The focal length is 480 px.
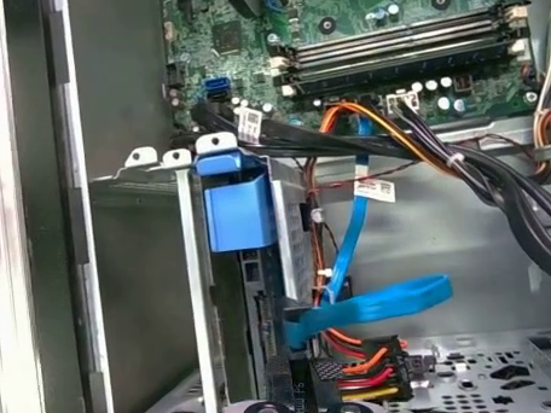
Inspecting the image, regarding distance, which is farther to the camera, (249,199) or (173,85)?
(173,85)

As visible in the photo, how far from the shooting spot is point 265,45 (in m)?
0.340

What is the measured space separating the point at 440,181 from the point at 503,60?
0.087 m

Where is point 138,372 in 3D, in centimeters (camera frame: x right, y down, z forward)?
(-7.0, 8.5, 24.5)

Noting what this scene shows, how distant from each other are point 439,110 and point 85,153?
22.2cm

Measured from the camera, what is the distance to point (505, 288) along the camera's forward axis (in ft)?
1.052

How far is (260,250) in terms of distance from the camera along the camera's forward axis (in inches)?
7.81

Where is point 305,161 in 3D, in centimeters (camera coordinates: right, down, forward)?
(1.8, -2.8, 29.9)

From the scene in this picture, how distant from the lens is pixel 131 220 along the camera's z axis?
0.908 ft

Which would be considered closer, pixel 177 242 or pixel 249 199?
pixel 249 199

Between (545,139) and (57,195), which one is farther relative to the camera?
(545,139)

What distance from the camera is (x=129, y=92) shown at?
0.275 m

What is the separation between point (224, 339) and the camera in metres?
0.202

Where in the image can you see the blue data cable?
[370,304]

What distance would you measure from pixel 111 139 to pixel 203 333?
0.107 metres

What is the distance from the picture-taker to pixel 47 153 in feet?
0.642

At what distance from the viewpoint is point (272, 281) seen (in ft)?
0.661

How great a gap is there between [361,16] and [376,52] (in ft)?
0.103
